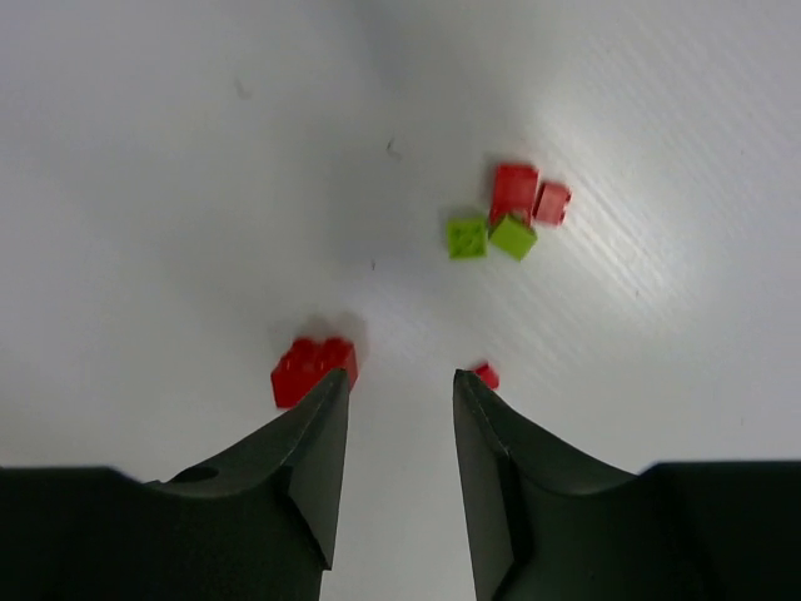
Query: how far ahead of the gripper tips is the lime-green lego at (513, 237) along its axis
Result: ~6.8 cm
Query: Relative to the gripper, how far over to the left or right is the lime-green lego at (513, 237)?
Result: 4.5 cm to the right
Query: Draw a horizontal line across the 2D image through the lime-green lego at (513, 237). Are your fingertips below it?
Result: yes
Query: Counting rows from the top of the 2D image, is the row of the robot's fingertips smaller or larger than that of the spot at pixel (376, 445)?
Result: smaller
